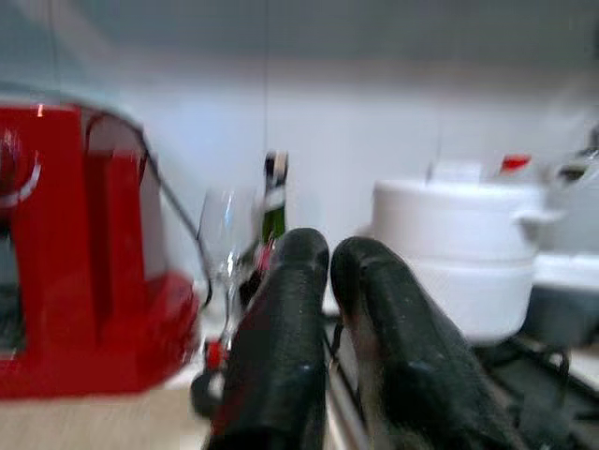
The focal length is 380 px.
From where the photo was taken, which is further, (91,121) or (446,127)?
(446,127)

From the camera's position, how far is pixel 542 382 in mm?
395

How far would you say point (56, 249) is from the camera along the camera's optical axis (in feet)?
1.101

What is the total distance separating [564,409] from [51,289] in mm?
487

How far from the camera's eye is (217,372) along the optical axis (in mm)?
379

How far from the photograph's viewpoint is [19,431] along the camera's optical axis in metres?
0.312

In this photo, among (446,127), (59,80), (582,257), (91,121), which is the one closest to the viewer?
(91,121)

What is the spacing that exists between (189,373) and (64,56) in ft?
1.441

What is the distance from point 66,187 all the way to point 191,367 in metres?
0.227

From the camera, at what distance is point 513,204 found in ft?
1.192

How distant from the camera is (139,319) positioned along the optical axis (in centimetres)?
38.8

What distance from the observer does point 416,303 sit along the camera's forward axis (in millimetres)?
66

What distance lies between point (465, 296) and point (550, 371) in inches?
5.58

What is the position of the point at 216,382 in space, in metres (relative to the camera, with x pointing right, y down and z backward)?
(-0.079, 0.155, -0.362)

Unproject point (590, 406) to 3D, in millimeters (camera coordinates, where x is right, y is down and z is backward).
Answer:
(278, 176, -360)

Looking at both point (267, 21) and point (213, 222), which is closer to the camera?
point (213, 222)

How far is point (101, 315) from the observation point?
0.362m

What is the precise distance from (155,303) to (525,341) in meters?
0.454

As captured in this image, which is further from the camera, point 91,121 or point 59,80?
point 59,80

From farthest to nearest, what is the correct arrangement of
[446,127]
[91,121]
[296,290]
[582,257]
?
1. [446,127]
2. [582,257]
3. [91,121]
4. [296,290]

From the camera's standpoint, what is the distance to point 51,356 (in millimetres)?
345

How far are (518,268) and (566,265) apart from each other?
0.068 m

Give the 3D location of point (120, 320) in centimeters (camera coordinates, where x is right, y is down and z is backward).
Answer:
(-18.1, 10.0, -38.2)
